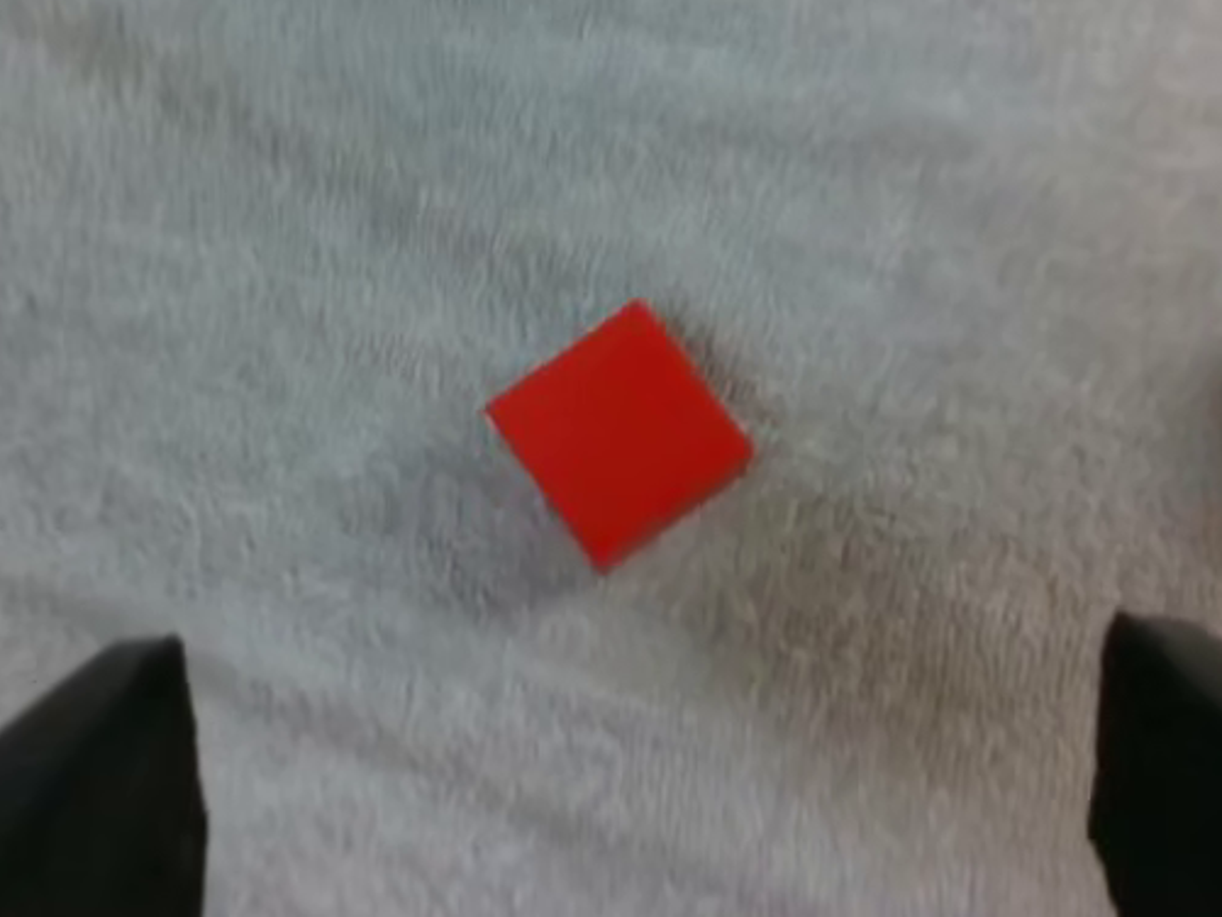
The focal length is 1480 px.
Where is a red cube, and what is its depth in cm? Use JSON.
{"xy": [618, 428], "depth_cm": 28.5}
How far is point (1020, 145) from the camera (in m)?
0.325
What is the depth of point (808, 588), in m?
0.311
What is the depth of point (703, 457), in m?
0.283
